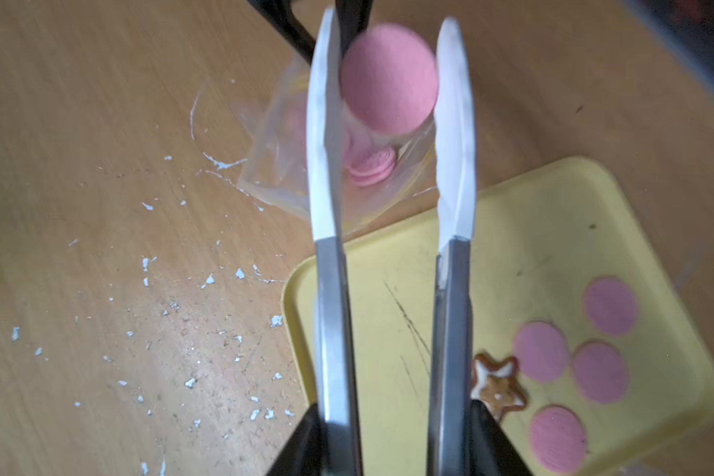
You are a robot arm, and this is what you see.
### I want to know the distance between the gripper fingertips and the brown star cookie @ (497, 389).
19.8 centimeters

### How much does the wrist need to advance for the fingertips to be even with the yellow tray @ (549, 223)?
20.7 centimeters

### I'm aiming for the yellow tray @ (549, 223): left or right from here?
Right

